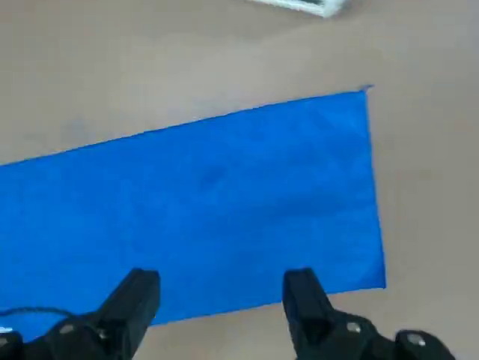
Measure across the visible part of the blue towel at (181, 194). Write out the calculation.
Actual size ~ 34.2 cm
Edges: (171, 127), (201, 315)
Apparent size = sqrt((201 - 171)**2 + (315 - 127)**2) = 190 px
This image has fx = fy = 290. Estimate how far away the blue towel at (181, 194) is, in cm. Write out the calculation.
Distance = focal length * actual size / apparent size = 290 * 34.2 / 190 = 52.2 cm
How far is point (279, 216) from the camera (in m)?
0.495
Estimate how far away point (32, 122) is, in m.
0.471
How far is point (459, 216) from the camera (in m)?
0.493
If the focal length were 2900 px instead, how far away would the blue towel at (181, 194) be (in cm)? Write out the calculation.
Distance = focal length * actual size / apparent size = 2900 * 34.2 / 190 = 522.0 cm
